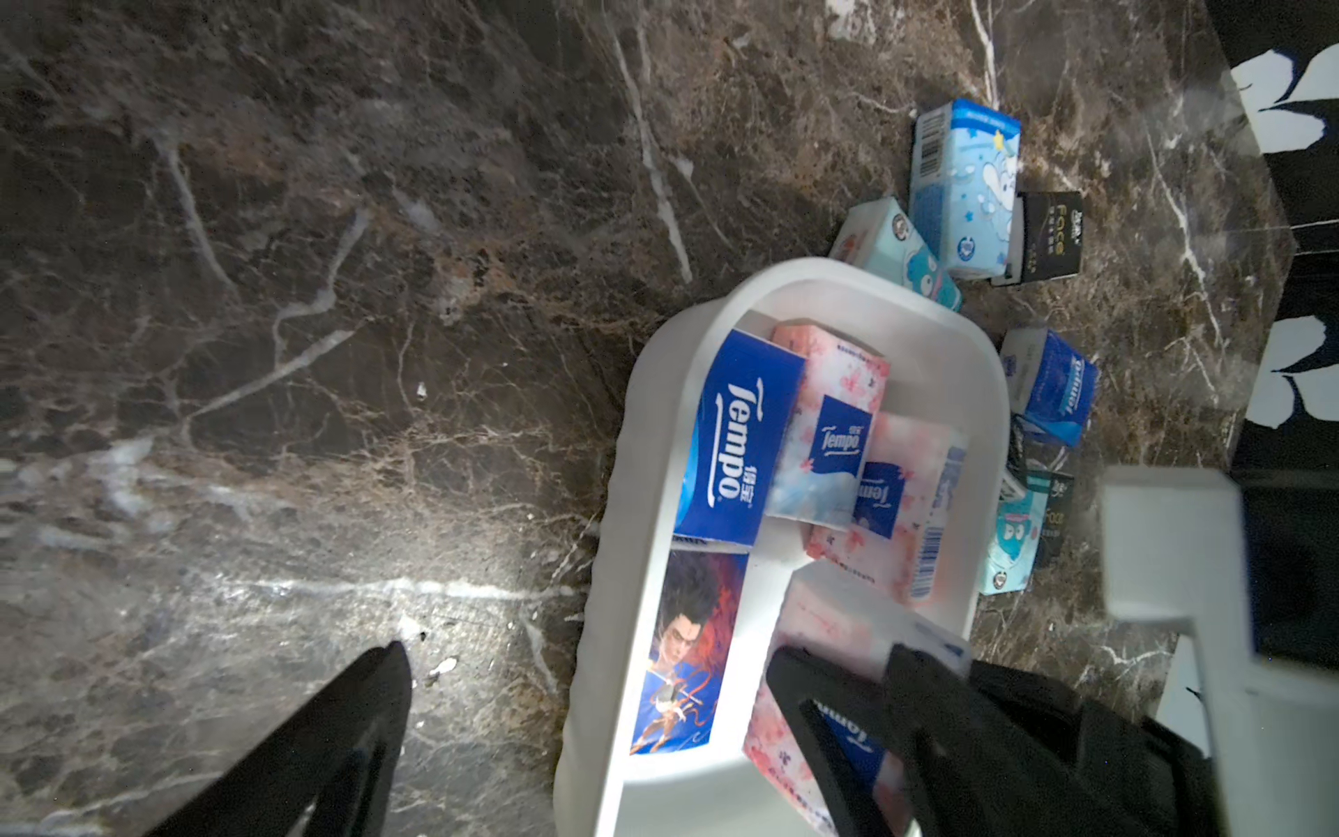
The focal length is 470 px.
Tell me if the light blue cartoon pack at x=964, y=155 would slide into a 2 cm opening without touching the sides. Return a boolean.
False
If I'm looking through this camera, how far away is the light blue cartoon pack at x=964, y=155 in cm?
22.3 cm
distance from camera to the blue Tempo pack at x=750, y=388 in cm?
16.6 cm
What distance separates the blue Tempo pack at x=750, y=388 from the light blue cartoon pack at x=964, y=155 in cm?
16.5 cm
